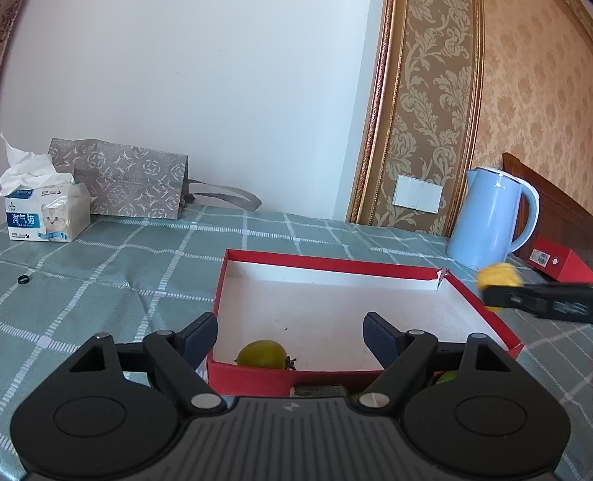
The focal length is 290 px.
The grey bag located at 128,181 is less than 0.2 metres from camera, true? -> no
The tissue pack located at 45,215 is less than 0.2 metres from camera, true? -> no
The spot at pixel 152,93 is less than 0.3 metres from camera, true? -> no
